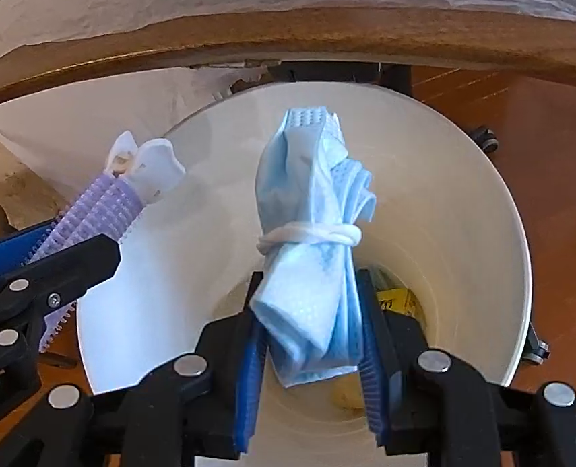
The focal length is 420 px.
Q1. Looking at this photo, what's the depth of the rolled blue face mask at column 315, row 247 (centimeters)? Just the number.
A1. 10.2

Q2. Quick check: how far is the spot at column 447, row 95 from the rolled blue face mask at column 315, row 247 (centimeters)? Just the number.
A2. 120.5

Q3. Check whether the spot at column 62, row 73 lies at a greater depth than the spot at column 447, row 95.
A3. nope

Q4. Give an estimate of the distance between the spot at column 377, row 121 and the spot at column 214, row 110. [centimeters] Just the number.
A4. 11.7

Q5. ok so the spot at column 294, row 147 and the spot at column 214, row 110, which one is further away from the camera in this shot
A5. spot at column 214, row 110

